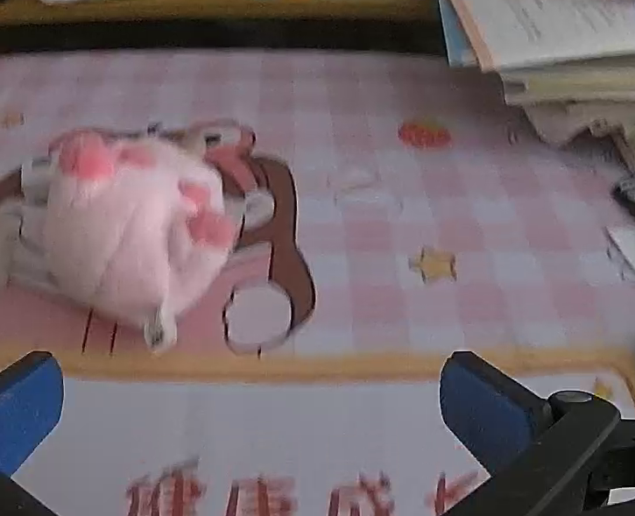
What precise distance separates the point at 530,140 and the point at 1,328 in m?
0.360

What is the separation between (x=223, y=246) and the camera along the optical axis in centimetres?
27.2

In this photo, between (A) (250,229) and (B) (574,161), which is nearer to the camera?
(A) (250,229)

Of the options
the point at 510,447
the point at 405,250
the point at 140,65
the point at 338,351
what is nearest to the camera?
the point at 510,447

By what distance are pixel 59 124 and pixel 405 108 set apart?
25.5 cm

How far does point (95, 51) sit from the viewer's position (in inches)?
23.16

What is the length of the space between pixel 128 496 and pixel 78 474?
0.076ft

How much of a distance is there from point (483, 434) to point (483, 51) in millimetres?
302

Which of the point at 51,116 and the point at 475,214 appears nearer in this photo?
the point at 475,214

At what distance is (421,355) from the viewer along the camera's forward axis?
0.963 feet

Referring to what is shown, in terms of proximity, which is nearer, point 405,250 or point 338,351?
point 338,351

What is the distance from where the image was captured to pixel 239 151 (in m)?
0.422

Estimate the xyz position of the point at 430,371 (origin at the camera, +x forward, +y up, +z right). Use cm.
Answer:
(28.7, -5.1, 5.1)

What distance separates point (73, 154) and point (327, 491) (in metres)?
0.171

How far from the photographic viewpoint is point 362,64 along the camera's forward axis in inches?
20.89

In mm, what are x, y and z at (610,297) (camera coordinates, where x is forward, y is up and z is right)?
(323, -23, 156)

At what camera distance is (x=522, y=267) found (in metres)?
0.342

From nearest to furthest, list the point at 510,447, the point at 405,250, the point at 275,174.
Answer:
the point at 510,447, the point at 405,250, the point at 275,174

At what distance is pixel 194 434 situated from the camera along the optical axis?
25.6cm

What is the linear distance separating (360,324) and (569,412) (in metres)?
0.220

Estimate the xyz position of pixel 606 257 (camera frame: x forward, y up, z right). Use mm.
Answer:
(349, -2, 165)

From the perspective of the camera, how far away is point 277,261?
0.340 metres

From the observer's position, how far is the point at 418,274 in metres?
0.335
